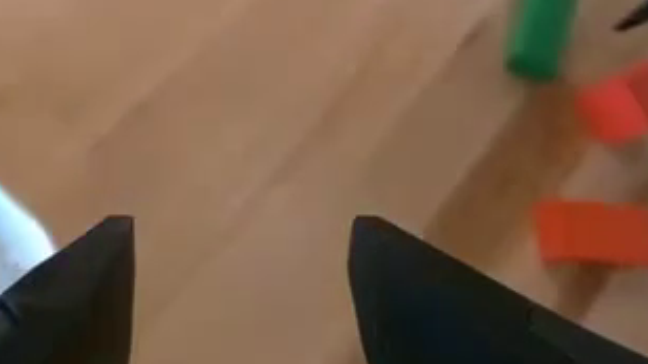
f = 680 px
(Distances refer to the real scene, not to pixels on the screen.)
distance from pixel (579, 253) to pixel (177, 34): 21.7 cm
pixel (49, 190) distance from viewpoint: 26.8 cm
farther target (pixel (200, 247), pixel (579, 253)): pixel (579, 253)
pixel (177, 34) distance to camera: 30.8 cm
